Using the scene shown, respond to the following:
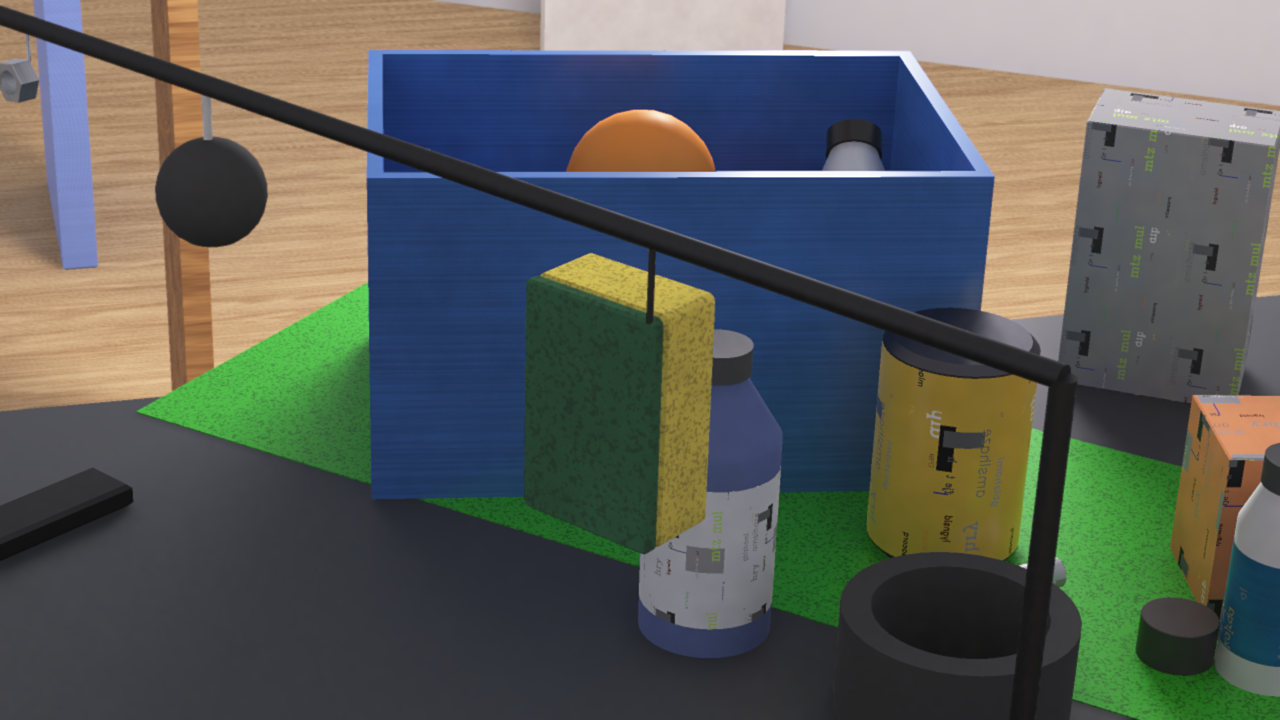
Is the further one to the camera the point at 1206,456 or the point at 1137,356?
the point at 1137,356

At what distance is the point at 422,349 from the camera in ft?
3.71

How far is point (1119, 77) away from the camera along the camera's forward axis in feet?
14.37

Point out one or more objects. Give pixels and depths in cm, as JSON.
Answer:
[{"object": "sponge", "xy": [617, 401], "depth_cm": 79.2}, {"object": "nut", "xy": [18, 80], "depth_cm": 94.9}]

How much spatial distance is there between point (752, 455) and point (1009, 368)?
0.33 metres

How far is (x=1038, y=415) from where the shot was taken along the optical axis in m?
1.28

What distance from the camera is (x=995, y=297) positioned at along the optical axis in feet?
11.28

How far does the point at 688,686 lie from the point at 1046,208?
286.0cm

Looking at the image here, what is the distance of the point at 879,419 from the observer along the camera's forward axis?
1.11m

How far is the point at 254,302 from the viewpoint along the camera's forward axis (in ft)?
10.92

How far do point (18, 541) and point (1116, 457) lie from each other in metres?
0.56

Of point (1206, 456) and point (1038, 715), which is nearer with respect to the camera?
point (1038, 715)

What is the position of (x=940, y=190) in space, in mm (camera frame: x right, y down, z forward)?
(144, -81, 1124)

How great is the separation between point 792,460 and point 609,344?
1.332ft

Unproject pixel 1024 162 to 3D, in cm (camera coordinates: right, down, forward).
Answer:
(65.4, -33.6, 397.8)

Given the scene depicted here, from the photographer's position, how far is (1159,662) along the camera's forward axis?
1.04 meters

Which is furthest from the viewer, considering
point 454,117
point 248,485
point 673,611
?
point 454,117

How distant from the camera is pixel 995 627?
1.03m
